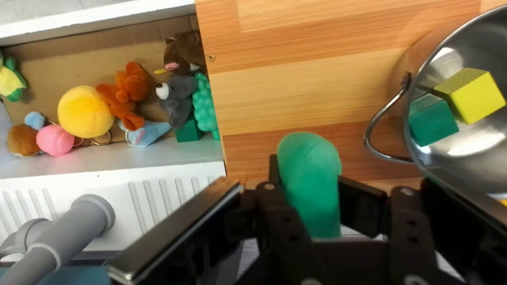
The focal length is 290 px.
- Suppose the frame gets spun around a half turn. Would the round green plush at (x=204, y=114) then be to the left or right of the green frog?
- Left.
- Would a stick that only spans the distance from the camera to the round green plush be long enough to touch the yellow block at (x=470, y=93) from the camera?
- Yes.
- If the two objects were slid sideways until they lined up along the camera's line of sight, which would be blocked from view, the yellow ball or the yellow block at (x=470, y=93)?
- The yellow ball.
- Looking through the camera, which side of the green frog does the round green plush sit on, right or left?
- Right.
